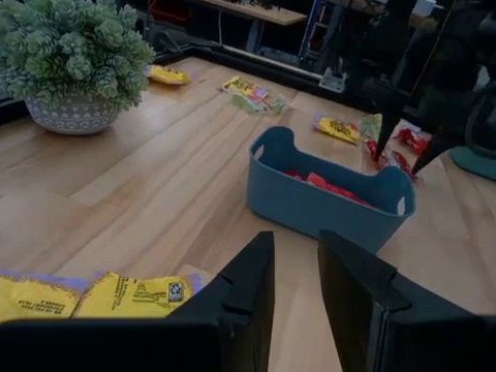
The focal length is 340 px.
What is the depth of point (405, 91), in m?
0.416
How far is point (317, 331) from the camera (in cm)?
23.4
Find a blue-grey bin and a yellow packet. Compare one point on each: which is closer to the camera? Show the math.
Blue-grey bin: at (286, 200), depth ≈ 30.4 cm
Yellow packet: at (341, 129), depth ≈ 55.4 cm
Comparison: 30.4 < 55.4
Closer to the camera: blue-grey bin
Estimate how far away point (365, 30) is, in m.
0.616
